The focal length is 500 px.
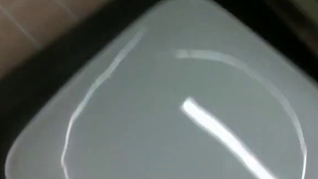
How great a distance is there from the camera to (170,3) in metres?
0.442

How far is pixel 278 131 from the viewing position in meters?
0.434

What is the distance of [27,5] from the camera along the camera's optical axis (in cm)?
43.6

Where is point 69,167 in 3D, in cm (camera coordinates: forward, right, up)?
(41.8, -7.2, -6.3)

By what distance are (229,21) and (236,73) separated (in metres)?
0.048

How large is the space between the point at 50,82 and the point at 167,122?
102mm

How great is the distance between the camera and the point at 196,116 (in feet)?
1.417

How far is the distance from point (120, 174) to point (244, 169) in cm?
10.5

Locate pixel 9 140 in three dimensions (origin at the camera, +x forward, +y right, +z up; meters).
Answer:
(0.413, -0.119, -0.040)

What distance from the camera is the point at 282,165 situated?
1.410ft

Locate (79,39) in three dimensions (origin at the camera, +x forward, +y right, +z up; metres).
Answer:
(0.407, -0.064, 0.040)

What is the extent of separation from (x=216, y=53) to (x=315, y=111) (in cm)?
10.0

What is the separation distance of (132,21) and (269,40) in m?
0.125

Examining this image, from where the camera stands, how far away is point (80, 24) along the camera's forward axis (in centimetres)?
41.0

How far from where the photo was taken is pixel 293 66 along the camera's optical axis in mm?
442

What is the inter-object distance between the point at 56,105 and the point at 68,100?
1.0 centimetres

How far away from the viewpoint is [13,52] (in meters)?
0.426

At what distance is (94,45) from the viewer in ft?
1.337
